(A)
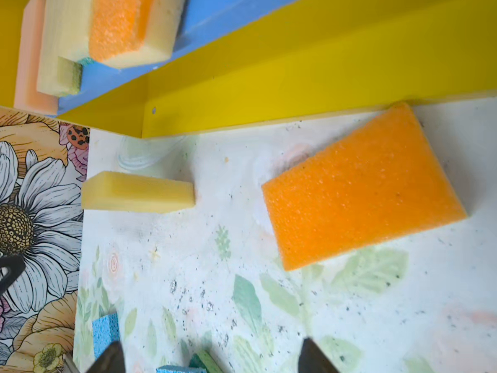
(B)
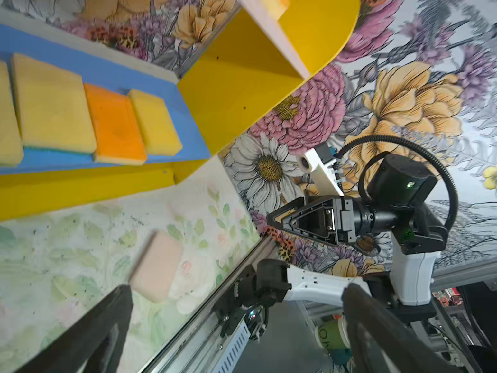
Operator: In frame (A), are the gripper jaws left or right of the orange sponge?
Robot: left
